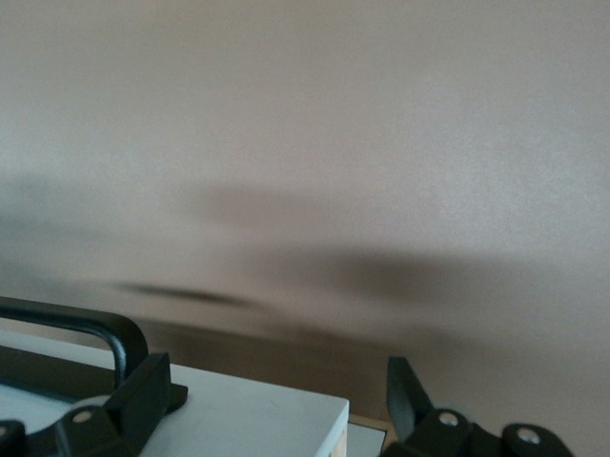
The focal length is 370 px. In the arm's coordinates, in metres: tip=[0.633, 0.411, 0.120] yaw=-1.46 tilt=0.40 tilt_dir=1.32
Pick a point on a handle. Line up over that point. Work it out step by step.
Handle: pixel (86, 325)
Spot straight below the gripper: (350, 311)
Error right in the picture ~ -0.083 m
Error up in the picture ~ 0.018 m (as if seen from straight overhead; perspective puts the point's pixel below the landing spot)
Picture right, in the arm's axes = (cos(yaw), sin(yaw)) = (cos(-1.46), sin(-1.46)) = (0.111, -0.994)
Picture up, in the arm's axes = (-sin(yaw), cos(yaw)) = (0.994, 0.111)
Move = error right * picture right + error up * picture up = -0.083 * (0.111, -0.994) + 0.018 * (0.994, 0.111) = (0.009, 0.085) m
Target = tip + move = (0.633, 0.411) + (0.009, 0.085) = (0.642, 0.496) m
Length of the move = sqrt(0.009**2 + 0.085**2) = 0.085 m
Lined up already (within 0.02 m)? 0.085 >= 0.02, so no
